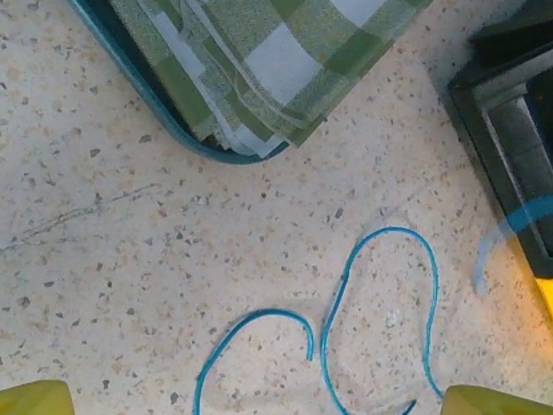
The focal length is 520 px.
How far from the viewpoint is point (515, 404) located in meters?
0.082

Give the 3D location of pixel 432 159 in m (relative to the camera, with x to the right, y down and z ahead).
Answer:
(0.079, -0.024, 0.269)

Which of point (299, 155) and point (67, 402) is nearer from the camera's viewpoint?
point (67, 402)

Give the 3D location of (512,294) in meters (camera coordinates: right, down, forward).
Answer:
(0.141, 0.052, 0.316)

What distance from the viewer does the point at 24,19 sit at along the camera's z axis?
0.517 feet

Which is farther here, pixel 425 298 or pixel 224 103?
pixel 425 298

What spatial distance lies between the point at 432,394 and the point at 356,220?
0.110 meters

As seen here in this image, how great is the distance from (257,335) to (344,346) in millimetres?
49

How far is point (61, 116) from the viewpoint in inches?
6.50

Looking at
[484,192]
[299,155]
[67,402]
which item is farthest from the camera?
[484,192]

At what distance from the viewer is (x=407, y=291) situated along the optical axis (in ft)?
0.861

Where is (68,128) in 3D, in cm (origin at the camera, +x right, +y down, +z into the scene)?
(-6.8, -2.6, 16.6)

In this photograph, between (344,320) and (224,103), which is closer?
(224,103)

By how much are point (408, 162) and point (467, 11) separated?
3.56 inches

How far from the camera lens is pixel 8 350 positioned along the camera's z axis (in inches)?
6.21

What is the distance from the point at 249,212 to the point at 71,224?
7.0 centimetres

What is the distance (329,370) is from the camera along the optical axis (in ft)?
0.771

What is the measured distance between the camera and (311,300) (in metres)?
0.228

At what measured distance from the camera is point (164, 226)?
18.7 centimetres

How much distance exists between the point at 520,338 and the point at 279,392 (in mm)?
180

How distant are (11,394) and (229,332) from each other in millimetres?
126

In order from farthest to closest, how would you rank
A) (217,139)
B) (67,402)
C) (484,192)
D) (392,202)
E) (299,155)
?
(484,192)
(392,202)
(299,155)
(217,139)
(67,402)

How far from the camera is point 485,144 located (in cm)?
24.8
